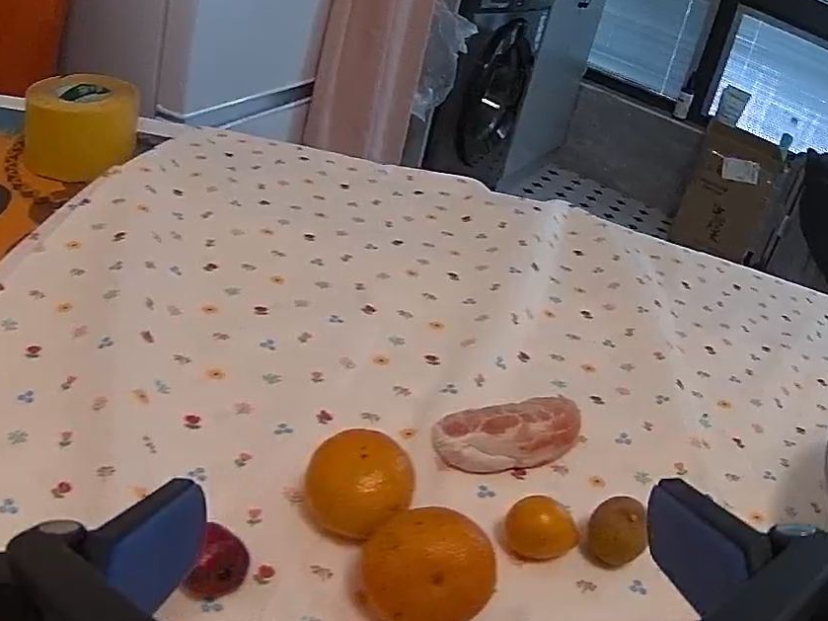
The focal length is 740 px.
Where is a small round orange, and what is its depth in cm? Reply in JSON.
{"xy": [357, 475], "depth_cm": 24.5}
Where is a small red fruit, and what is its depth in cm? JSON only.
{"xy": [220, 569], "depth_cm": 21.5}
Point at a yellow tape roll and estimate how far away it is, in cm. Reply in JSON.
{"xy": [78, 118], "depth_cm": 41.4}
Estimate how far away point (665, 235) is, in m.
2.563
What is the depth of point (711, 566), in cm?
10.6
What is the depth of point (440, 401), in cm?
33.3
